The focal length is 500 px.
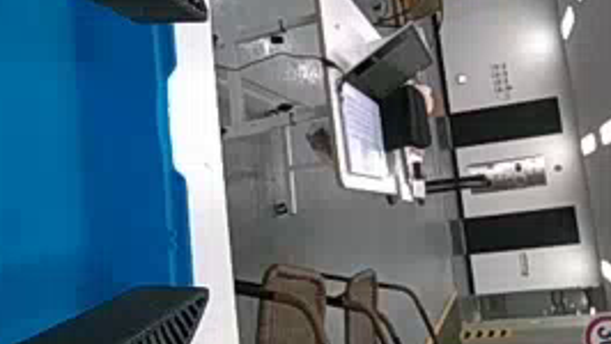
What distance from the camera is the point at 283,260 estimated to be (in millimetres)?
2498

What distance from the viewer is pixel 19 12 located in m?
0.389

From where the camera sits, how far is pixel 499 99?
7789 millimetres

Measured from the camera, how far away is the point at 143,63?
16.09 inches

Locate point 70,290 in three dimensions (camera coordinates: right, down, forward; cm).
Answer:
(-16.5, 8.4, 39.1)

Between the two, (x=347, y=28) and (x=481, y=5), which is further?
(x=481, y=5)

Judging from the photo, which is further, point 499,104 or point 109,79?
point 499,104

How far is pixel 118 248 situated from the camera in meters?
0.402

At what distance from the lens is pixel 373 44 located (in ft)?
5.491

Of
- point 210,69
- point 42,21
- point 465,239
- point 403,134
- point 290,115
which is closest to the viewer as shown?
point 42,21

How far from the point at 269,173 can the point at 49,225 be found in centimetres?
211.8

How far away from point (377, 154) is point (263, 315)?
551 mm

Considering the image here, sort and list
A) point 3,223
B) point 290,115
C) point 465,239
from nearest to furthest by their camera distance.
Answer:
1. point 3,223
2. point 290,115
3. point 465,239

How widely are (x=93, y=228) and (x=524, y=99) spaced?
826.3 centimetres

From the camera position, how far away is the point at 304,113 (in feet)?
4.499

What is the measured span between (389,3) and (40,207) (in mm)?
5462

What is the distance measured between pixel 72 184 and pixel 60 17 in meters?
0.132

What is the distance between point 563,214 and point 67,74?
8920mm

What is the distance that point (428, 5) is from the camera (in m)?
4.642

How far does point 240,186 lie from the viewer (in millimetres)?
2225

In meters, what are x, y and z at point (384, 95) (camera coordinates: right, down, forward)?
(0.252, -0.243, 1.546)

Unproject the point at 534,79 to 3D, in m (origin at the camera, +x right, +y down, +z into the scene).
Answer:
(3.705, -1.511, 7.575)

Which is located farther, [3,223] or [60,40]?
[60,40]
